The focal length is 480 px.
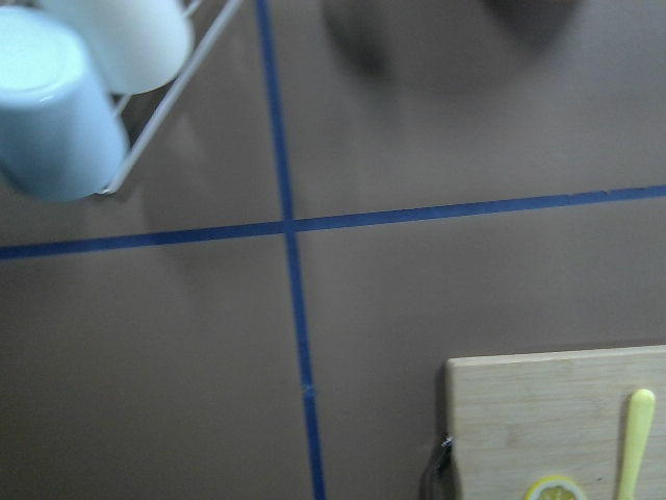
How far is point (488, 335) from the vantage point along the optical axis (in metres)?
0.405

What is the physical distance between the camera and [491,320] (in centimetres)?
40.5

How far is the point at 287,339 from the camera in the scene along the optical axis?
39.4 cm

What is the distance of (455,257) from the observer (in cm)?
39.9

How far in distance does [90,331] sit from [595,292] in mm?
416

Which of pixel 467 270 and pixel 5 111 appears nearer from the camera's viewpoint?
pixel 5 111

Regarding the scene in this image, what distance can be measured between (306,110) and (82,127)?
0.174 m

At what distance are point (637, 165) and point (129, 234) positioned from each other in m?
0.420

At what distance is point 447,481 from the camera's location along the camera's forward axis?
409mm

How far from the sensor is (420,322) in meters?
0.401

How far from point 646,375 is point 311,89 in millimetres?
362

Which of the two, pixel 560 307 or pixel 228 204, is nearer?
pixel 228 204

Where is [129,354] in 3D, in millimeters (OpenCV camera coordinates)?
(-162, 81, 385)

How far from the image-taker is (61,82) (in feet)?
0.787

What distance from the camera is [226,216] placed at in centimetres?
38.4

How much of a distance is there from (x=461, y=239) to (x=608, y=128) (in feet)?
0.505

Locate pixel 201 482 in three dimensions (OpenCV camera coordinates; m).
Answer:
(-0.108, 0.188, 0.396)

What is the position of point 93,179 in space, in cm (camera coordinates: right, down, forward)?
(-13.9, -4.2, 28.1)

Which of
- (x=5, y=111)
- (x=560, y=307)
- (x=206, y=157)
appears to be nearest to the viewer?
(x=5, y=111)

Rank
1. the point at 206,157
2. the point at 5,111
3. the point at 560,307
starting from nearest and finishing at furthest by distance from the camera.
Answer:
1. the point at 5,111
2. the point at 206,157
3. the point at 560,307

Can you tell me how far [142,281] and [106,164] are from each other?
126 millimetres

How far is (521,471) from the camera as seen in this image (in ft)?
1.304
